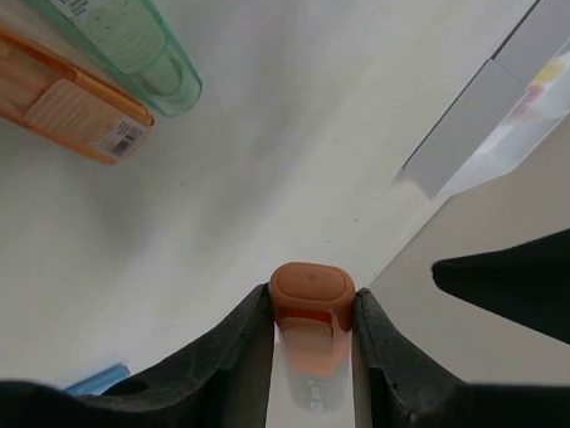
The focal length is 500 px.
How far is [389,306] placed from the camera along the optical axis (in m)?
0.86

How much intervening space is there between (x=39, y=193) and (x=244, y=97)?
0.317 feet

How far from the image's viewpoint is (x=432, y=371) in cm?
8.0

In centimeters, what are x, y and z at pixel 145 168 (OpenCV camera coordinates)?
(-6.3, -2.1, 23.1)

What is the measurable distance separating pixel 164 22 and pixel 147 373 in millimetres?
121

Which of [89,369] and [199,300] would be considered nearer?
[89,369]

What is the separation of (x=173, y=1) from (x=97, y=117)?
4.7 centimetres

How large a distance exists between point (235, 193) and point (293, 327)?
6.65 inches

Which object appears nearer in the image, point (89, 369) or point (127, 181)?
point (127, 181)

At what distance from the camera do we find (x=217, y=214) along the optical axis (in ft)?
1.01

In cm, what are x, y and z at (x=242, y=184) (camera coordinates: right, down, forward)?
(-2.5, -1.7, 29.8)

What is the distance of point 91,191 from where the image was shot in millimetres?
220

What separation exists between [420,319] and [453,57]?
0.56m

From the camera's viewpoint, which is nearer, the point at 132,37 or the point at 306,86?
the point at 132,37

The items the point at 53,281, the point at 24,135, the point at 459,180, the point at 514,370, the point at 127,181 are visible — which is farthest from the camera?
the point at 514,370

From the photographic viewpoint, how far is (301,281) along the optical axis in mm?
137

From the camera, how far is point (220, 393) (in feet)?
0.25

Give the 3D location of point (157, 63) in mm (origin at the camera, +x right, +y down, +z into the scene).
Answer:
(-42, -50, 172)

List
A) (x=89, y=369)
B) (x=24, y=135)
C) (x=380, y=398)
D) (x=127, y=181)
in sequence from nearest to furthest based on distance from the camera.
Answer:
(x=380, y=398) → (x=24, y=135) → (x=127, y=181) → (x=89, y=369)

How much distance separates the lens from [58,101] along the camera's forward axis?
0.16 m

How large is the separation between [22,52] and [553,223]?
0.67m

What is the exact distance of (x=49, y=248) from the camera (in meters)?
0.23

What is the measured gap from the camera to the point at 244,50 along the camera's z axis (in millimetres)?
213
